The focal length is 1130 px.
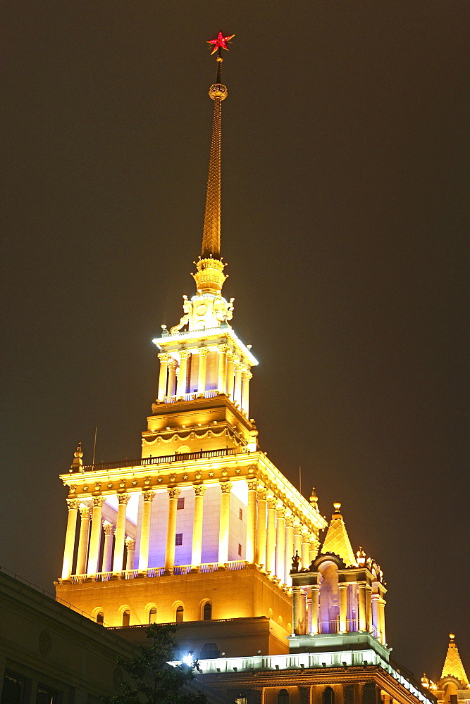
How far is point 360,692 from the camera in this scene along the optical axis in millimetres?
79875

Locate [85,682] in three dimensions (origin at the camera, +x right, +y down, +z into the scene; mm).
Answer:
(-7983, 17679, 60625)

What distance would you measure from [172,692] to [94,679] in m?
5.84

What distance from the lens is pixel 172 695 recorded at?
56531 mm

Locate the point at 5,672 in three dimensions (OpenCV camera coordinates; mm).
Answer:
(-10932, 15322, 54156)

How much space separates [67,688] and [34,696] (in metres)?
3.53

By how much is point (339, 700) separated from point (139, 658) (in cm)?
2564

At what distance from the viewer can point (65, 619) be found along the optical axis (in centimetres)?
5909

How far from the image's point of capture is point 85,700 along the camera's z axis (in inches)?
2376

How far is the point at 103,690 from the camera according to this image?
62406 mm

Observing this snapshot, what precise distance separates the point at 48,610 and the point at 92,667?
20.4 ft

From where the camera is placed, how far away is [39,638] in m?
57.3

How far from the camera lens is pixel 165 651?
59500 millimetres

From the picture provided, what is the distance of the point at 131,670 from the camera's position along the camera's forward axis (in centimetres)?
5847

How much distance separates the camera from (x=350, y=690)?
262 ft

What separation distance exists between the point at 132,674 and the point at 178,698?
13.2ft

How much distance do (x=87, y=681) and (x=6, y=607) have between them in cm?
886

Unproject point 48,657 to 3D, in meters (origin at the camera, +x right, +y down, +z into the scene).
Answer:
(-9.50, 15.53, 57.69)
